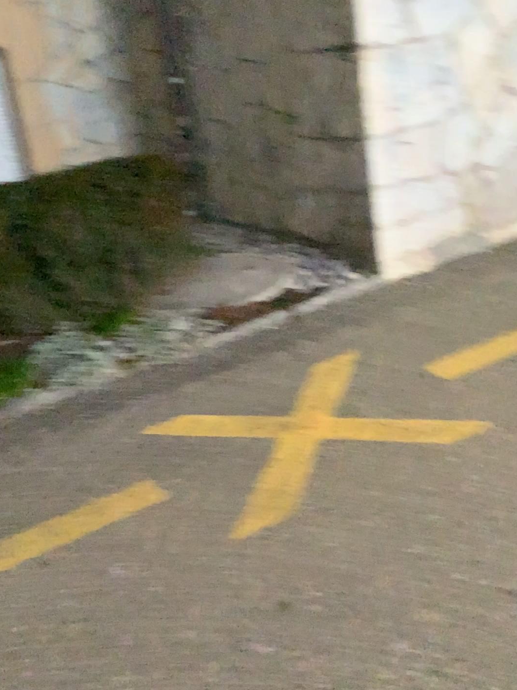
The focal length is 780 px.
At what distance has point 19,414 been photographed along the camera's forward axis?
323 cm

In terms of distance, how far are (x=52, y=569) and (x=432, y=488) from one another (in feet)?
3.85

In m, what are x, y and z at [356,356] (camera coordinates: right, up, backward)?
(0.41, -0.05, -3.26)

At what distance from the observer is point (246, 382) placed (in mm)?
3292

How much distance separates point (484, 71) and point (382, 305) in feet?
4.38

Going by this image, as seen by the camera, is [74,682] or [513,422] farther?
[513,422]

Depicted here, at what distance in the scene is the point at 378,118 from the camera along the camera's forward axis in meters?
3.92

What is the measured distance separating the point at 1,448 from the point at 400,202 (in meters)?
2.31

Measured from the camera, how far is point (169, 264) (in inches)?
168

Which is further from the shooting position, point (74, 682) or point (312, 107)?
point (312, 107)

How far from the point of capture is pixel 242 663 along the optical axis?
191 cm

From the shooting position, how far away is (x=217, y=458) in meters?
2.78

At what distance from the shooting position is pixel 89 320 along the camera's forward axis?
3.93 metres

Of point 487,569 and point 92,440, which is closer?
point 487,569

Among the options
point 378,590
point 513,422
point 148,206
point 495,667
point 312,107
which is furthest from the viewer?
point 148,206

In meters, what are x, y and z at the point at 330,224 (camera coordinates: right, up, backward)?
(0.40, 0.66, -4.26)

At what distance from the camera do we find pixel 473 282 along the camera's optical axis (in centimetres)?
396

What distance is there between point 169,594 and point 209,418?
0.76 meters

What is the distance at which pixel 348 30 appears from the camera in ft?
12.2

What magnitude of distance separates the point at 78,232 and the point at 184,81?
1.32 metres

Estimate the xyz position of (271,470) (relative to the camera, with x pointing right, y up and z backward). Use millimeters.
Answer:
(41, -386, -2444)

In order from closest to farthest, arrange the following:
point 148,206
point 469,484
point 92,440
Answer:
point 469,484, point 92,440, point 148,206

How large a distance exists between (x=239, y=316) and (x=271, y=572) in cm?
184
